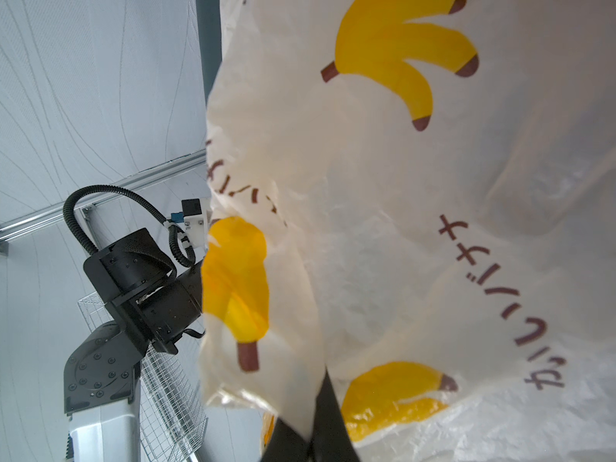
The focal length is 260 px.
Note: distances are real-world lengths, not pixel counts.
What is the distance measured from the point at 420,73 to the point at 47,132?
27.48 inches

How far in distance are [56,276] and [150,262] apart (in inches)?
22.54

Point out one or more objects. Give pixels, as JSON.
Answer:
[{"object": "cream plastic bag", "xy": [447, 240]}]

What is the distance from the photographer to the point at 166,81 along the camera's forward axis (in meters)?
0.565

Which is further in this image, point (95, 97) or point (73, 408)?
point (95, 97)

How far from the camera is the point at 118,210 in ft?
2.444

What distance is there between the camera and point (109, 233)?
2.369 ft

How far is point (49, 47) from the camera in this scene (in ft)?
1.294

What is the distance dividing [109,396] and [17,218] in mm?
656

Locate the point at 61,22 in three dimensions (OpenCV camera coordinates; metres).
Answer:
(-0.371, -0.293, 0.377)

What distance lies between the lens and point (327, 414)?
2.94 inches

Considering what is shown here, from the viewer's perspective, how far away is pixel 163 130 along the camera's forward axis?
0.676m

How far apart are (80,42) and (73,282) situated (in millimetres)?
528

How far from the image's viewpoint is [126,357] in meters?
0.278

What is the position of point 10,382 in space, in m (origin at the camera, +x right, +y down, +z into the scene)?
(-0.663, 0.316, 0.584)

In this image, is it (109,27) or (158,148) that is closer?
(109,27)

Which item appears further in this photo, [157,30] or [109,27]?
[157,30]

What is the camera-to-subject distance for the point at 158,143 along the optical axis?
2.310ft
